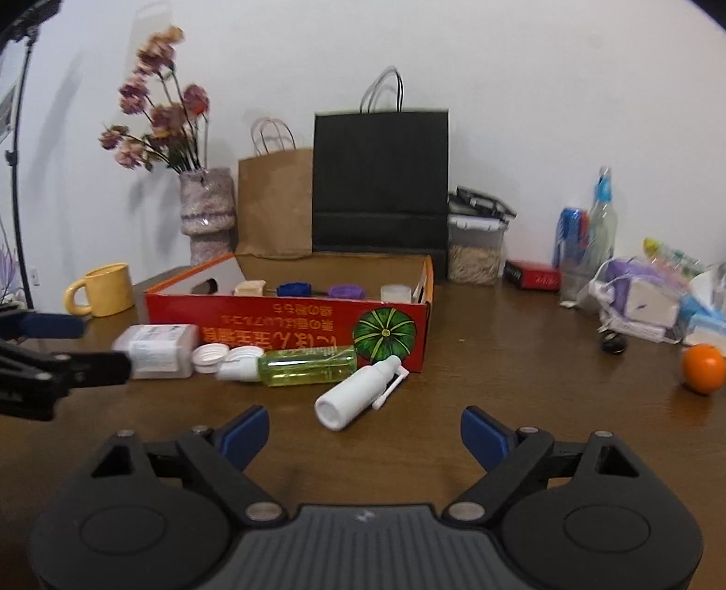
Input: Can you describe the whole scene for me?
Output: A brown table stands against a pale wall, with an open red box of small items near the middle and a black paper bag and a brown one behind it. A vase of pinkish flowers and a yellow mug are on the left, while bottles, a can and assorted clutter sit on the right. Dark gripper parts with blue tips reach in from the bottom and left edges.
Input: If I'm looking through this camera, how far away is the red cardboard box at column 292, row 318 (inches)? Number only.
Output: 12.9
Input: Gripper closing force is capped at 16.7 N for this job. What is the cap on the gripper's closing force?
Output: 16.7 N
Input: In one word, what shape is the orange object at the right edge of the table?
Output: Round
Input: which one is more distant the brown bag at column 273, row 202 or the point at column 157, row 349
Output: brown bag
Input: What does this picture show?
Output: A robot gripper with blue-tipped fingers faces a brown table that holds an open red box, paper bags, a vase of flowers and various small items.
